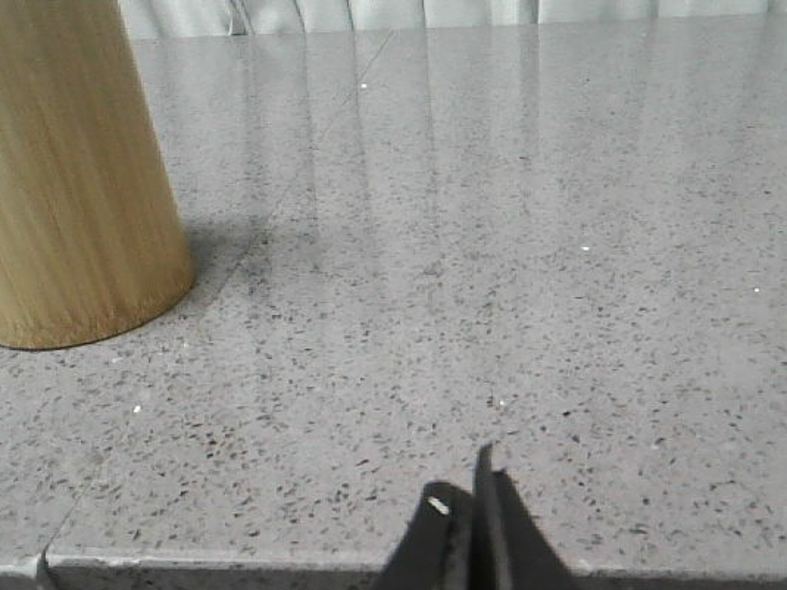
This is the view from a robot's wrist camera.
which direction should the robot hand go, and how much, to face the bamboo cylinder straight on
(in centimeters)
13.0 centimeters to the left, 1.0 centimeters up
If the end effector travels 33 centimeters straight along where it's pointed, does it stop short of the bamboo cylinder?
No
